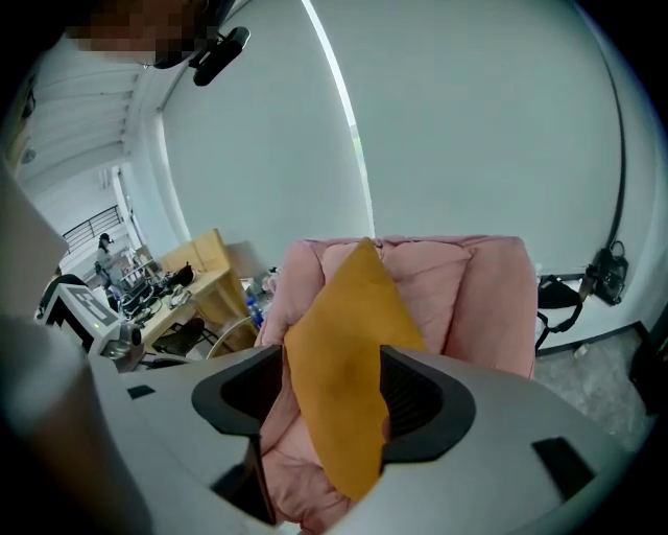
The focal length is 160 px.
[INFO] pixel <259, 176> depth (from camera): 0.78 meters
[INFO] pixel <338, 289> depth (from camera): 0.27 meters
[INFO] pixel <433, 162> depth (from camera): 0.48 meters
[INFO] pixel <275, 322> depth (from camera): 0.44 meters
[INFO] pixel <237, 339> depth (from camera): 1.07 meters
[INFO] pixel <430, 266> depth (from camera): 0.30 meters
